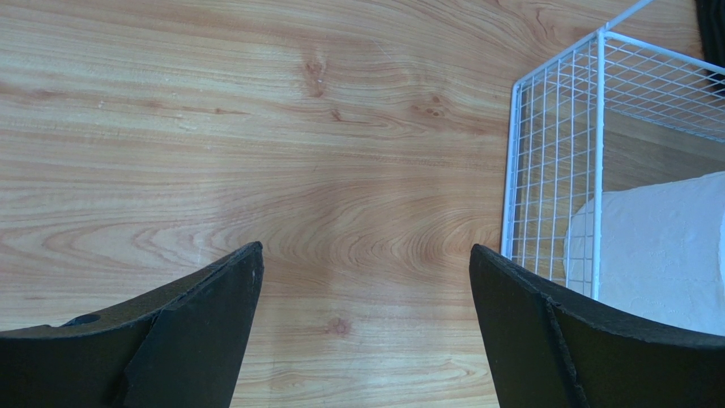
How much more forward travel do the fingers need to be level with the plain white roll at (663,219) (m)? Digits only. 0.052
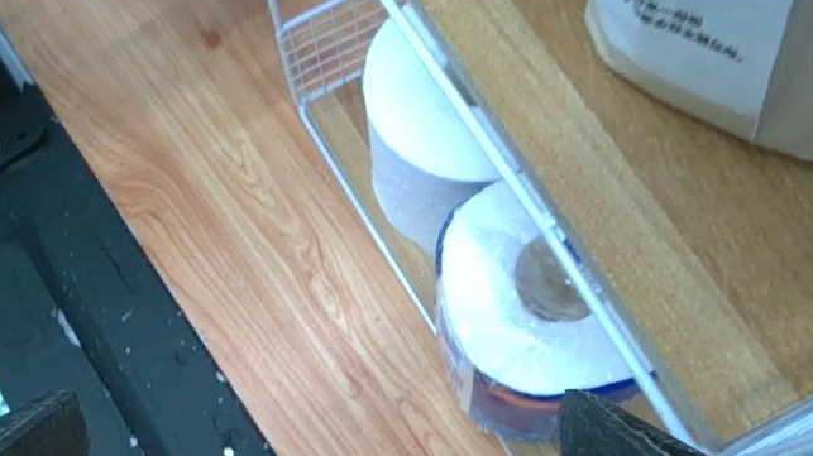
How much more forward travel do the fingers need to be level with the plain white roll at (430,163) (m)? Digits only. 0.212
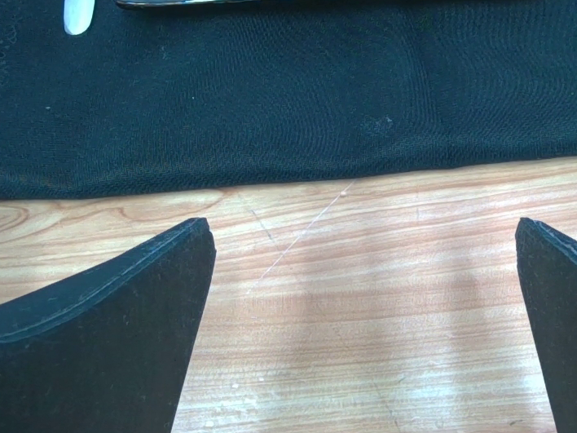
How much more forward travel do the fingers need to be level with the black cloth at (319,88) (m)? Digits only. 0.098
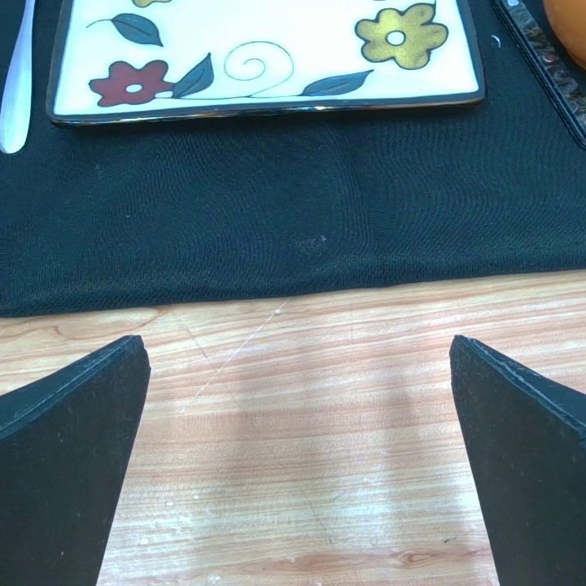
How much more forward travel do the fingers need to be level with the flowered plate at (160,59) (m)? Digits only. 0.185
